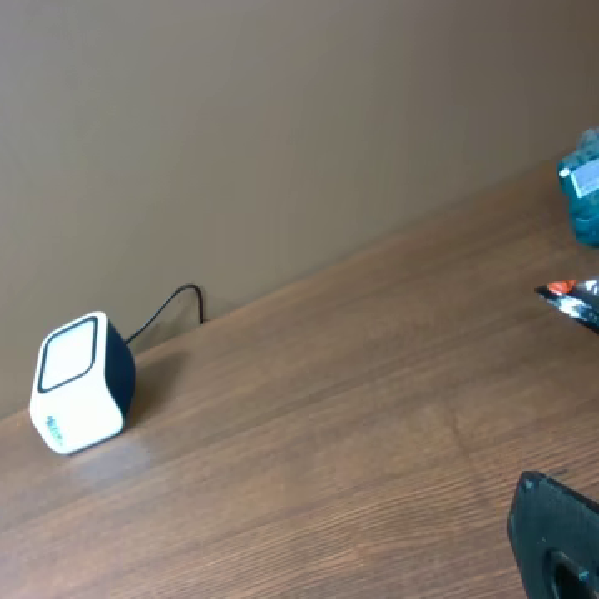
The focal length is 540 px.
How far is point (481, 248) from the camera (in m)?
0.50
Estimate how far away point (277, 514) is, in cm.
34.6
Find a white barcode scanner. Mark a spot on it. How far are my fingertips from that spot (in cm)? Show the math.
Where the fingertips would meet: at (249, 496), depth ~ 9.5 cm
White barcode scanner: at (84, 371), depth ~ 52.8 cm
Forward = object depth - fingertip depth = 52.8 - 9.5 = 43.3 cm
Right of the fingertips ~ -16.3 cm
Down from the fingertips ~ 3.7 cm
Distance = sqrt(forward**2 + right**2 + down**2) = sqrt(43.3**2 + (-16.3)**2 + 3.7**2) = 46.4 cm
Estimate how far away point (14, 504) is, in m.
0.51
